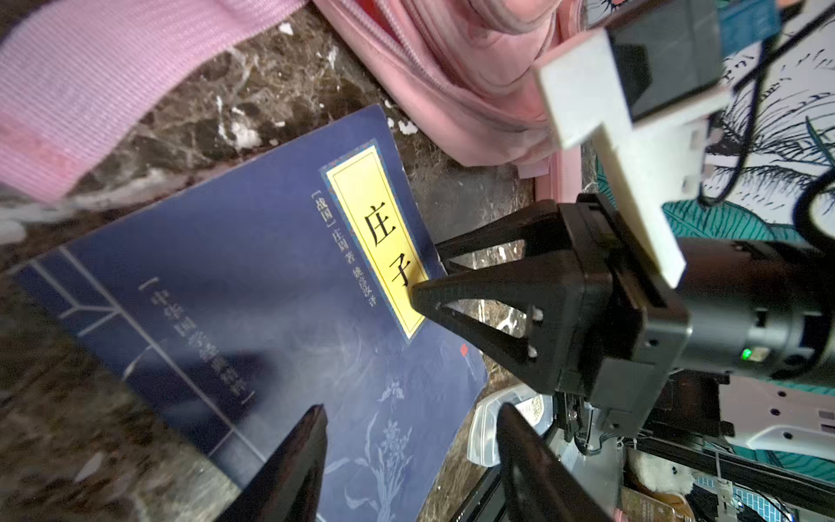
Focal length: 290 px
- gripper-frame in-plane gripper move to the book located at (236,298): Left: 2.3 in; up: 1.1 in.
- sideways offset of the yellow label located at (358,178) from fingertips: Left: 0.9 in.
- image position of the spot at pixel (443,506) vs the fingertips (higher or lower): Lower.
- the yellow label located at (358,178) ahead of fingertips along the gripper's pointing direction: 3.0 in.
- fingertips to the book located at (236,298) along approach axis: 0.9 in.
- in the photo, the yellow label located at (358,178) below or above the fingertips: Above.
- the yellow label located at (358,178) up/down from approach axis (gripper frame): Up: 2.2 in.
